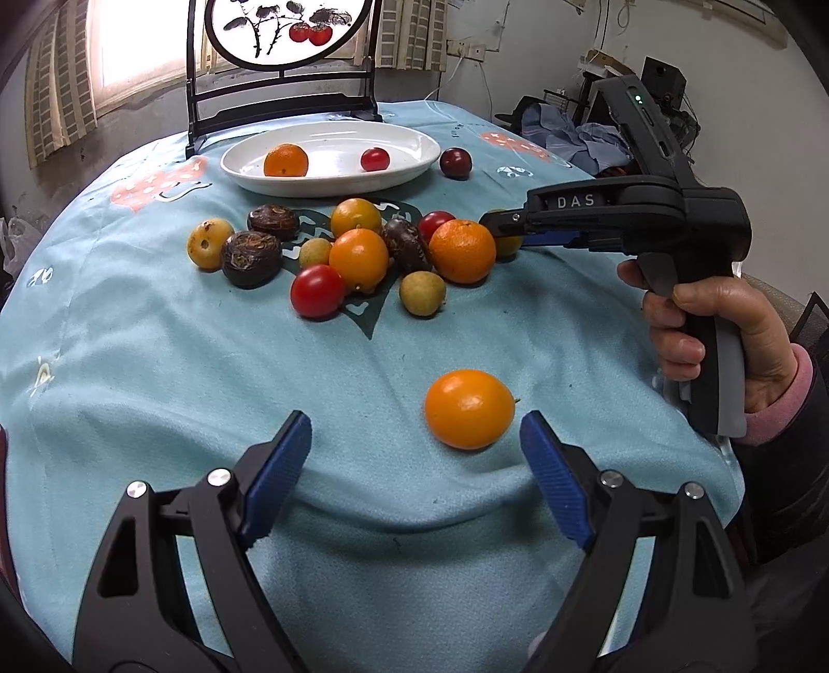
How wide do my fingers need to spread to hold the lone orange kumquat, in centimetres? Reply in plain English.
3.8 cm, roughly.

Say which is more distant from the camera: the lone orange kumquat or the dark red plum. Reply in plain English.
My answer is the dark red plum.

The red cherry tomato or the teal cloth: which one is nearer the camera? Reply in plain English.
It's the teal cloth.

Tell me the distance from the viewpoint to the white oval plate. In centimetres, please. Reply in plain English.
I'd say 26.2 cm.

Roughly how far is the teal cloth located at (155, 363) from the white oval plate located at (405, 171) in the actual scene, in centimetres? Reply in plain English.
I'd say 24.8 cm.

